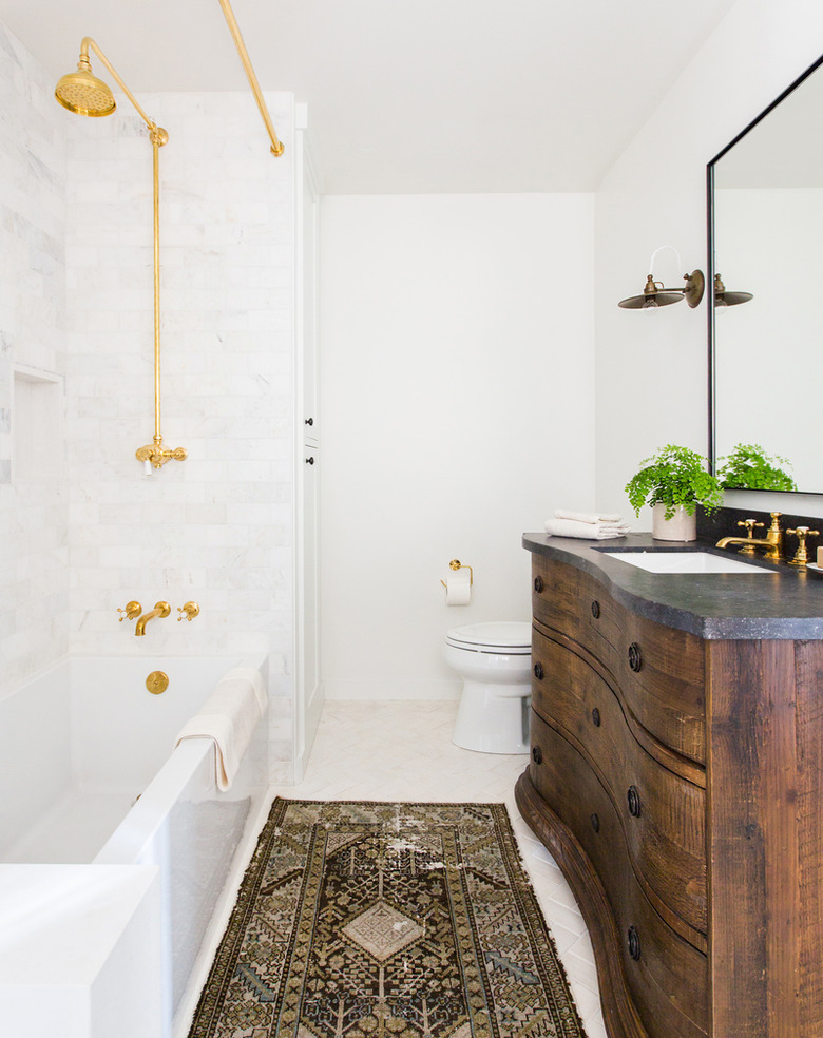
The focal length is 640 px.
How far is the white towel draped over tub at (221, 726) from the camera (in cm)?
178.6
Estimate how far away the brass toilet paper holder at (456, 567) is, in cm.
305.1
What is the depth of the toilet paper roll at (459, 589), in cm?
302.3
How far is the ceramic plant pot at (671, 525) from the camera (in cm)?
201.2
